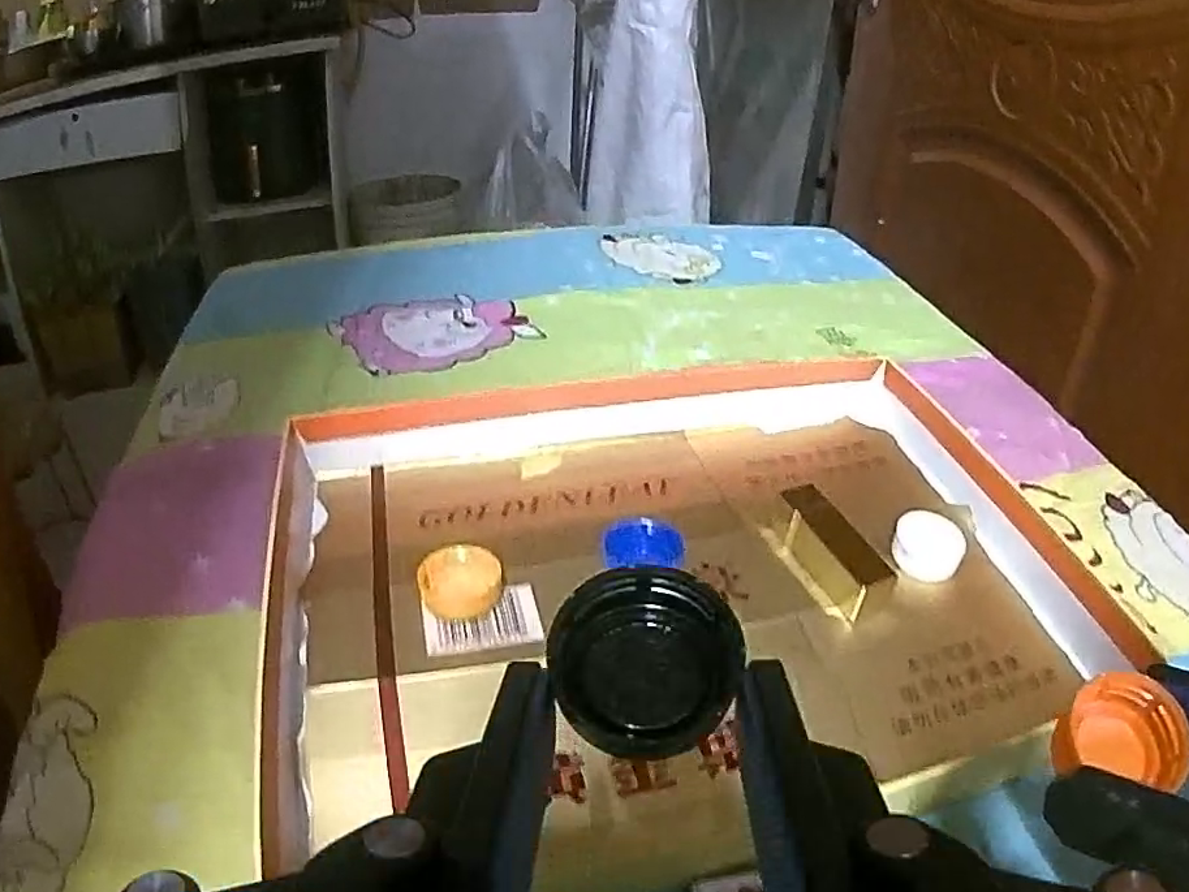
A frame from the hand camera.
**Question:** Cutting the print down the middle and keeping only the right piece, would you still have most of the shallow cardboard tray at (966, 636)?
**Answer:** Yes

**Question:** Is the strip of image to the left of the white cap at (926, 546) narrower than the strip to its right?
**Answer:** No

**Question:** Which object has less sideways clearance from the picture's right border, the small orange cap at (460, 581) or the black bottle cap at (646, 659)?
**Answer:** The black bottle cap

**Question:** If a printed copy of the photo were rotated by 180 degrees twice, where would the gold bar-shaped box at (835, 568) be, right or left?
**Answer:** Right

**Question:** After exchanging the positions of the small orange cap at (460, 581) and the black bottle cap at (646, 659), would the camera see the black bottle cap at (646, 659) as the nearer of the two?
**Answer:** No

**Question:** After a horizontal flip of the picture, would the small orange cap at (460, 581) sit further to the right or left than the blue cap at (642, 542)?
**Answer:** Right

